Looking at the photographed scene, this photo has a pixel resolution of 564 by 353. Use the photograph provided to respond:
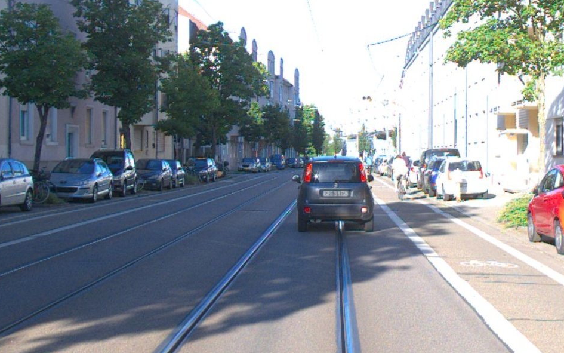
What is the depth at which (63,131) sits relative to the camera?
4429 cm

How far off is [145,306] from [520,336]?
12.3 ft

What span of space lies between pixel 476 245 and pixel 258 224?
6077mm

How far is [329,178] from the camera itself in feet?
63.6

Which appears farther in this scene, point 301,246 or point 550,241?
point 550,241

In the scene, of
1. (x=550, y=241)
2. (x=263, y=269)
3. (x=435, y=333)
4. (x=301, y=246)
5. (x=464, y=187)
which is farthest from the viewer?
(x=464, y=187)

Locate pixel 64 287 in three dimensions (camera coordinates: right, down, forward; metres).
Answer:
(-2.50, 1.22, 11.40)

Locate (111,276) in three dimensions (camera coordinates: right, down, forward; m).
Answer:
(-2.13, 1.20, 12.43)

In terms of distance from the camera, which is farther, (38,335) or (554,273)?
(554,273)

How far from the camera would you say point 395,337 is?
806 cm

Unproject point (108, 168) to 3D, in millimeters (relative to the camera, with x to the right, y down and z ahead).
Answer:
(-6470, -283, 36757)

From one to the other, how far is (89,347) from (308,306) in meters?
2.67

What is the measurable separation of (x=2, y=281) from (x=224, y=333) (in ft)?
15.5

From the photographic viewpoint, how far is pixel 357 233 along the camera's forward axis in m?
19.0

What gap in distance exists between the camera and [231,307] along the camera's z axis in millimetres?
9757

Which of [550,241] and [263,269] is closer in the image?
[263,269]

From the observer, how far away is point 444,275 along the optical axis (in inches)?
493

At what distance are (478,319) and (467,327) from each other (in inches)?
16.8

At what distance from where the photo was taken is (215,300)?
10351mm

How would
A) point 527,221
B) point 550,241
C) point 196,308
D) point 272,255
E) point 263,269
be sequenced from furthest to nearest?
point 527,221
point 550,241
point 272,255
point 263,269
point 196,308

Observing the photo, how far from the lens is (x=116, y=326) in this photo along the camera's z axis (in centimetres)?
880

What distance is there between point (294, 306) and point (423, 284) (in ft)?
7.41

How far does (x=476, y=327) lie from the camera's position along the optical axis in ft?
28.3
